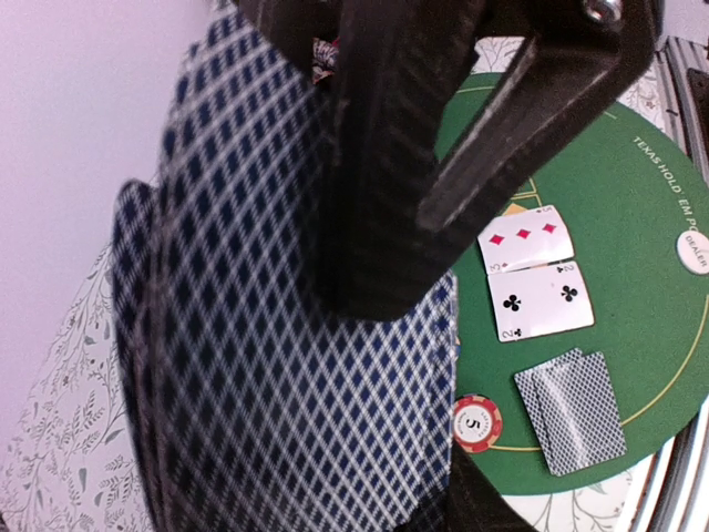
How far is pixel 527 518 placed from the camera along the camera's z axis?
214 millimetres

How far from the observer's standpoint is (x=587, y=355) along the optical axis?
0.255 meters

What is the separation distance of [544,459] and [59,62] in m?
0.690

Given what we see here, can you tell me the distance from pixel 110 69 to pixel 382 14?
0.585 meters

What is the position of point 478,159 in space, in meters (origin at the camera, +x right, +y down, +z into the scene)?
(0.020, -0.016, 0.056)

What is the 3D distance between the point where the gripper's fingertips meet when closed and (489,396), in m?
0.210

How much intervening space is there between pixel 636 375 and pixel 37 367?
2.428ft

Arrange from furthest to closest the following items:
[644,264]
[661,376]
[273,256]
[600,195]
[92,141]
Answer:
[92,141] > [600,195] > [644,264] > [661,376] > [273,256]

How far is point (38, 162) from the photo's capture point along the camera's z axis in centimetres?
37.6

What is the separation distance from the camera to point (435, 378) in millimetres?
72

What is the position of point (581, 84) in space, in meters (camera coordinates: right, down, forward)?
(0.040, -0.030, 0.052)

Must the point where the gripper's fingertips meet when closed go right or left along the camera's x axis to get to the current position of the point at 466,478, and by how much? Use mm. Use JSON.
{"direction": "right", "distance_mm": 24}

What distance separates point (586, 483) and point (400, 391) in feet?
0.857

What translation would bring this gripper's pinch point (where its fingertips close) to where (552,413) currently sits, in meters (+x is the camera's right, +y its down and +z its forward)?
(0.151, 0.064, 0.149)

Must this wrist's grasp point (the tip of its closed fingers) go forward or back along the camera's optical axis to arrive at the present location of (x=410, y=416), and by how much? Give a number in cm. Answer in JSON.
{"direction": "back", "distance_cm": 2.7}

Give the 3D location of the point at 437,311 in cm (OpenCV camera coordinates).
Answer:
(1.7, 1.0, 7.4)

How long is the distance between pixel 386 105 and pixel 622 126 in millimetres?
466

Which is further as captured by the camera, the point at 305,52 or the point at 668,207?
the point at 668,207

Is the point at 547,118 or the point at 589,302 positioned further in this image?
the point at 589,302

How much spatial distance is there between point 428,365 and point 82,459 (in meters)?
0.485

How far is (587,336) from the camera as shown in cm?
26.4

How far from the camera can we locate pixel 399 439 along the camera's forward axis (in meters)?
0.065

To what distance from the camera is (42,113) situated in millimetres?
360

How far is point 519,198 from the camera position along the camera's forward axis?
34.4 cm

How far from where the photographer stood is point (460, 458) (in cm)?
7.6

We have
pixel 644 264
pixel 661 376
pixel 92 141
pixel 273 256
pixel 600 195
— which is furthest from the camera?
pixel 92 141
